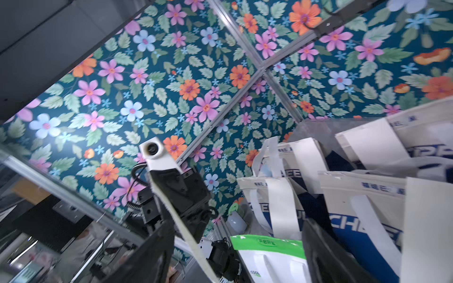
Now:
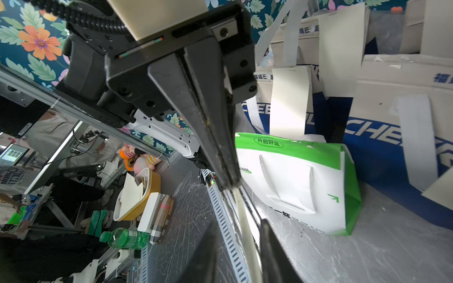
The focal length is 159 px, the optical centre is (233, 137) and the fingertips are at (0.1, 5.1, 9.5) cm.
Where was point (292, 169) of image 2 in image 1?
[290, 266]
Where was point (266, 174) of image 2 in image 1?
[273, 274]
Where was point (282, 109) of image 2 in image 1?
[278, 208]
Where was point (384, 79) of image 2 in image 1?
[336, 186]
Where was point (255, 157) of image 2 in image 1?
[260, 258]
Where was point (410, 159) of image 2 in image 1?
[378, 244]
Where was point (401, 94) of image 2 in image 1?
[351, 195]
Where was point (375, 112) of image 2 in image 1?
[344, 208]
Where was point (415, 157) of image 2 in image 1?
[380, 243]
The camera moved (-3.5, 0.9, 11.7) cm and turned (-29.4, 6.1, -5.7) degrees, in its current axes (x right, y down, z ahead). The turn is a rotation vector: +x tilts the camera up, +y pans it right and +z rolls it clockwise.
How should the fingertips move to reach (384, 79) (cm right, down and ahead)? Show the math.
Match in image 1: (336, 186)
Lens distortion: small
Without the rotation = (336, 186) rotated by (29.4, -6.1, 5.7) degrees = (309, 110)
Parallax in x = 309 - 384 = -75 px
Pixels from centre = 309 - 233 = 76 px
Depth = (focal length × move right - pixels from centre × move ahead) / parallax = (159 × (-3.5) - 76 × 11.7) / (-75) = (-556.5 - 889.2) / (-75) = -1445.7 / (-75) = 19.3 cm
Right of the camera ≈ 18.4 cm
Down from the camera ≈ -6.6 cm
From the fingertips = (right, down, depth) - fingertips = (18.4, -6.6, 19.3) - (0.1, 5.1, 9.5) = (18.3, -11.7, 9.8) cm
Would closing now pinch that exact spot? no
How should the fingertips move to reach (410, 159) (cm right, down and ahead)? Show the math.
Match in image 1: (378, 244)
Lens distortion: small
Without the rotation = (378, 244) rotated by (29.4, -6.1, 5.7) degrees = (324, 155)
Parallax in x = 324 - 410 = -86 px
Pixels from centre = 324 - 233 = 91 px
Depth = (focal length × move right - pixels from centre × move ahead) / parallax = (159 × (-3.5) - 91 × 11.7) / (-86) = (-556.5 - 1064.7) / (-86) = -1621.2 / (-86) = 18.9 cm
Right of the camera ≈ 21.1 cm
Down from the camera ≈ 2.4 cm
From the fingertips = (right, down, depth) - fingertips = (21.1, 2.4, 18.9) - (0.1, 5.1, 9.5) = (21.0, -2.7, 9.4) cm
Would closing now pinch that exact spot? no
